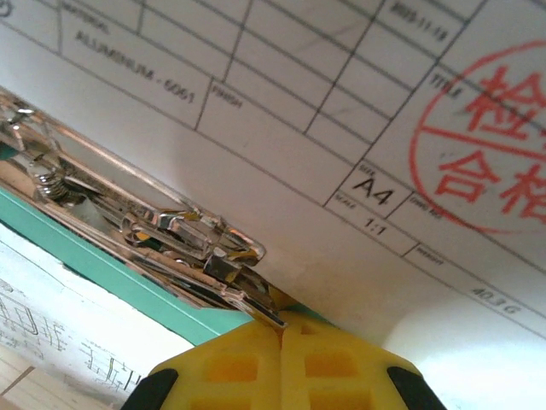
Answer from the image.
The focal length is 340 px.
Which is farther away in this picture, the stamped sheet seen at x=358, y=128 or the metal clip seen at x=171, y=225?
the metal clip

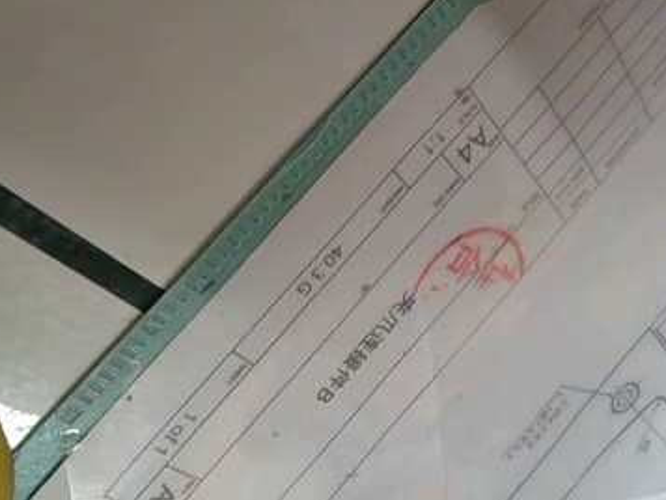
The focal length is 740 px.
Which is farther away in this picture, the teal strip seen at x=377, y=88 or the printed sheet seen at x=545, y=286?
the printed sheet

